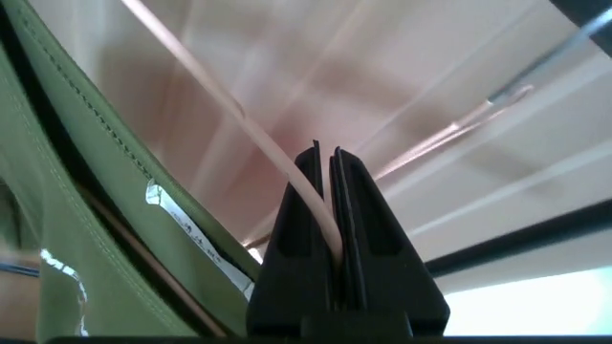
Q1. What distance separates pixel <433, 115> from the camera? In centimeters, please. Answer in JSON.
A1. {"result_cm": 58.0}

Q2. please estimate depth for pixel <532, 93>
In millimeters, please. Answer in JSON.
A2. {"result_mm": 515}

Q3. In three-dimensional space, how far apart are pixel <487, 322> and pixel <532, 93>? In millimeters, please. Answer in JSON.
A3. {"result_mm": 776}

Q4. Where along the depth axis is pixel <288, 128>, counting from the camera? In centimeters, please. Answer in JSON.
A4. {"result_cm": 62.6}

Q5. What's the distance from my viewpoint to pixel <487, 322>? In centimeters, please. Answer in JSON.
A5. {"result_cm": 96.3}

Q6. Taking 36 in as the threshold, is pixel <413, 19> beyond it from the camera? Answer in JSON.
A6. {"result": false}

